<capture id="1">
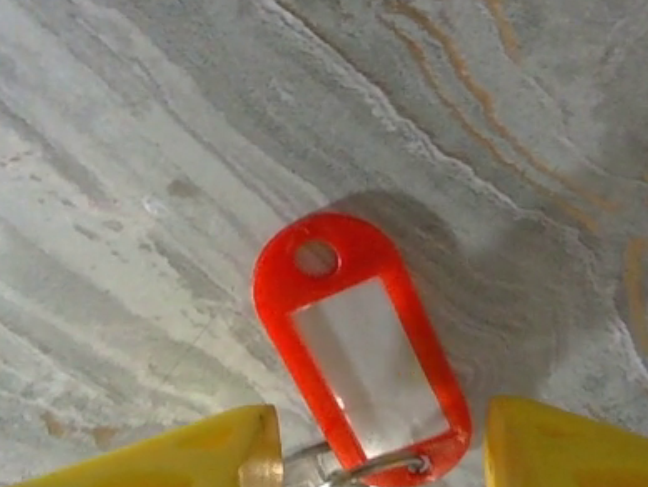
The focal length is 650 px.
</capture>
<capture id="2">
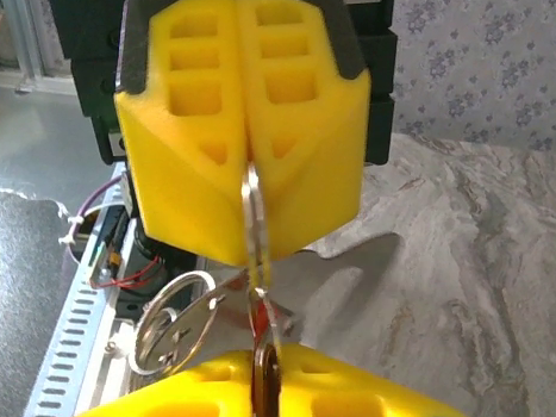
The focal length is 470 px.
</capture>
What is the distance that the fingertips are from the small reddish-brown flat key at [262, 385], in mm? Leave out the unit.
11
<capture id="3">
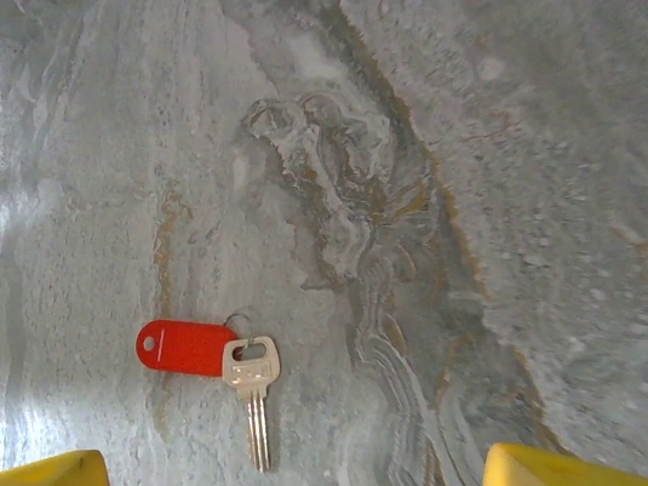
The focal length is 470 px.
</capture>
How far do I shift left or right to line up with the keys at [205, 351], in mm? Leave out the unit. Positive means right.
-37
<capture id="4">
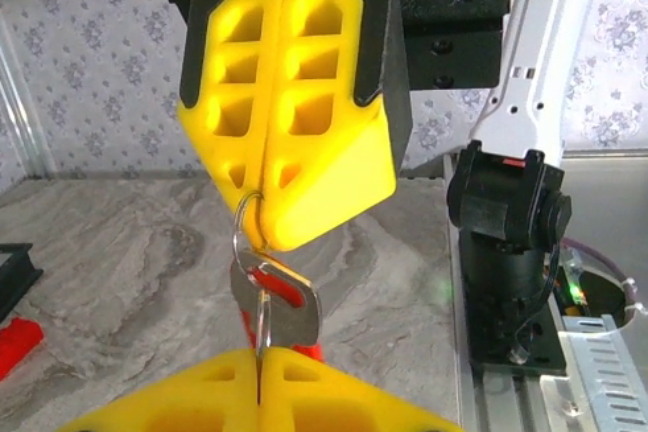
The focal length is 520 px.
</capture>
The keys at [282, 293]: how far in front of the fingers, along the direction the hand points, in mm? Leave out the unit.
29
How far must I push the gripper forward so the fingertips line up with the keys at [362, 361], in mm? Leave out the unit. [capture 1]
7
